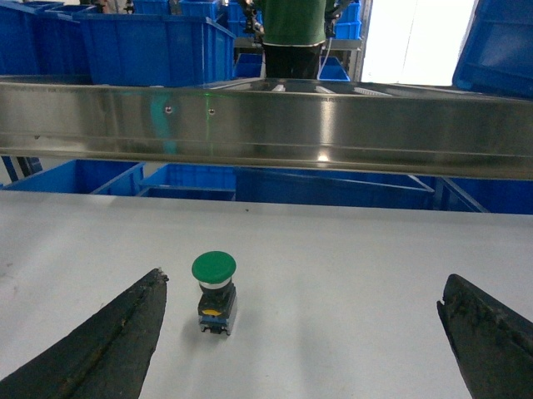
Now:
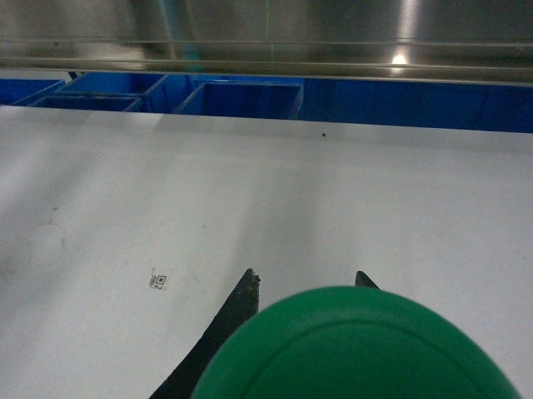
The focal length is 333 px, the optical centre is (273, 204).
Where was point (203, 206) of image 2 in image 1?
[148, 258]
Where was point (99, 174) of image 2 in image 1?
[55, 238]
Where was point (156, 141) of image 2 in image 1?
[109, 215]
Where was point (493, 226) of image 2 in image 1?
[365, 264]
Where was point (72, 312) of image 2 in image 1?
[22, 341]
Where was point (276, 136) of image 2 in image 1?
[209, 211]
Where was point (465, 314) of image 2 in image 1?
[345, 318]
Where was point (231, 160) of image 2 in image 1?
[172, 227]
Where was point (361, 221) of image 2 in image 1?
[273, 264]
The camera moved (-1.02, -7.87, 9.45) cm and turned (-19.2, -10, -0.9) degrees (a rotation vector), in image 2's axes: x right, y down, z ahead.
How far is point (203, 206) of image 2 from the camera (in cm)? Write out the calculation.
Same point in image 1: (148, 258)
Lens distortion: small
With the camera's turn undone = (148, 258) rotated by (19.2, 10, 0.9) degrees = (211, 144)
Disparity in y = 144 - 206 = -62 px
Pixels from centre = 144 - 204 = -60 px
Depth = (focal length * move down - pixels from centre * move ahead) / disparity = (333 * (-7.87) - (-60) * 9.45) / (-62) = (-2620.71 - (-567)) / (-62) = -2053.71 / (-62) = 33.1 cm
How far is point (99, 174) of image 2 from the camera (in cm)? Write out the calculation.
Same point in image 1: (55, 238)
Lens distortion: small
With the camera's turn undone = (55, 238) rotated by (19.2, 10, 0.9) degrees = (127, 124)
Disparity in y = 124 - 174 = -50 px
Pixels from centre = 124 - 204 = -80 px
Depth = (focal length * move down - pixels from centre * move ahead) / disparity = (333 * (-7.87) - (-80) * 9.45) / (-50) = (-2620.71 - (-756)) / (-50) = -1864.71 / (-50) = 37.3 cm
